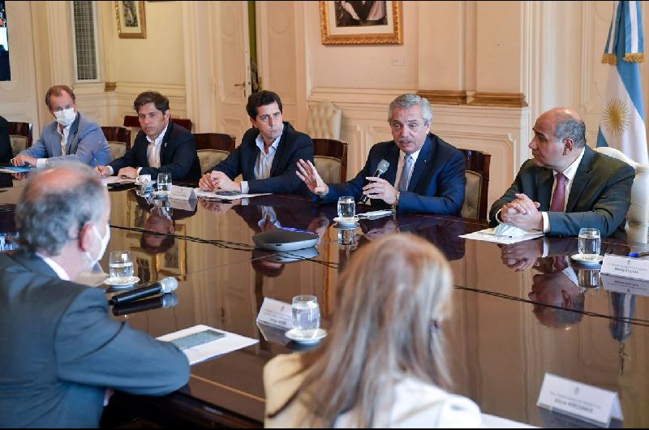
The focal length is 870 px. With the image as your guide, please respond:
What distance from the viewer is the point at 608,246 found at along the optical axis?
10.6 ft

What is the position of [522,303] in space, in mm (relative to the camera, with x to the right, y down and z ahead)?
(569, 254, 2521)

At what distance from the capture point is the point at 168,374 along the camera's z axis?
1927mm

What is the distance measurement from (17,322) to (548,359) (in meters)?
1.19

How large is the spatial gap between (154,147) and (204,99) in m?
3.53

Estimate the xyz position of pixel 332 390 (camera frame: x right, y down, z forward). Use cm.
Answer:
(1, 29, 144)

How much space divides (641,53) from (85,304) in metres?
4.59

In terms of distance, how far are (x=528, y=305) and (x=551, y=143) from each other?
4.39 feet

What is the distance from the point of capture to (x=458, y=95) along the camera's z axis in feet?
23.3

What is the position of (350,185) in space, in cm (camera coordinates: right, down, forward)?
(13, -15, 441)

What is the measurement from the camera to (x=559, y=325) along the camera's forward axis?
230cm

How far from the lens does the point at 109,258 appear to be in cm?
292

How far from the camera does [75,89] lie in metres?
9.73

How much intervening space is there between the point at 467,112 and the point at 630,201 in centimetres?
344

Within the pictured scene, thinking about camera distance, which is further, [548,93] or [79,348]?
[548,93]

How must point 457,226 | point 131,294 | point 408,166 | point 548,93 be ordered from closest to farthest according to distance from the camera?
point 131,294
point 457,226
point 408,166
point 548,93

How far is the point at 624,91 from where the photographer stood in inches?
223

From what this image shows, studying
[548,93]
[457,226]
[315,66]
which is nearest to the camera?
[457,226]

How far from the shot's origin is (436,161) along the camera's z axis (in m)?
4.24

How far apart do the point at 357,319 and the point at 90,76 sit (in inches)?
359

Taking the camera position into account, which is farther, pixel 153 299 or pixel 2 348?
pixel 153 299

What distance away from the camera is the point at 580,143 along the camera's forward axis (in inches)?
144

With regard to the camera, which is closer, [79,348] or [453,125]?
[79,348]
